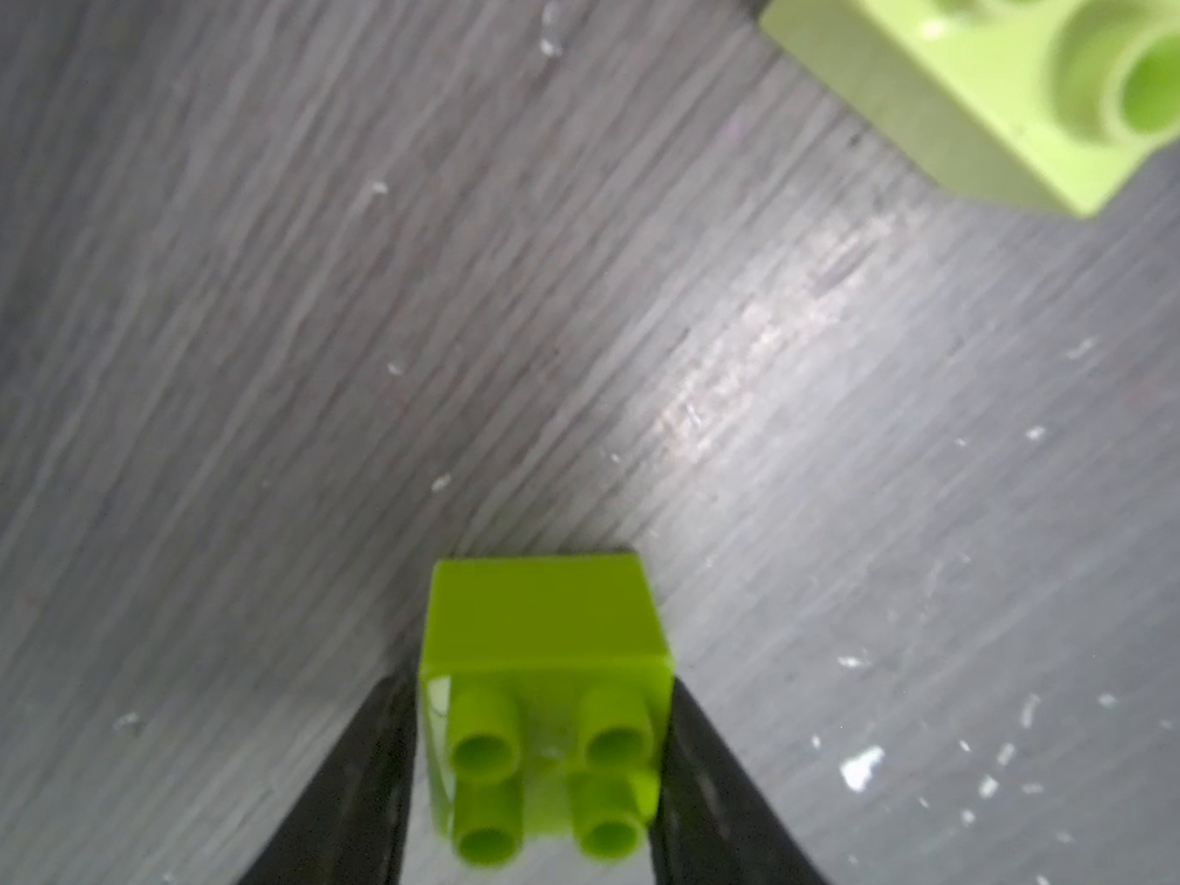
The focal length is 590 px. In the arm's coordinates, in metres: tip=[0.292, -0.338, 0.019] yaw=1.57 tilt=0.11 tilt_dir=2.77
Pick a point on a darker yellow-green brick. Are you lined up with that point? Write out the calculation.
Darker yellow-green brick: at (543, 629)
Where the gripper would land: (517, 712)
Offset right in the image ≈ 0.003 m
Offset up in the image ≈ 0.026 m
Image right, in the arm's axes = (cos(yaw), sin(yaw)) = (cos(1.57), sin(1.57)) = (0.001, 1.000)
Image up, in the arm's axes = (-sin(yaw), cos(yaw)) = (-1.000, 0.001)
Move = offset right × image right + offset up × image up = 0.003 × (0.001, 1.000) + 0.026 × (-1.000, 0.001) = (-0.026, 0.003) m
Target = tip + move = (0.292, -0.338) + (-0.026, 0.003) = (0.266, -0.335) m
Length of the move = √((-0.026)² + 0.003²) = 0.026 m
Lined up (within 0.02 m)? 0.026 ≥ 0.02, so no
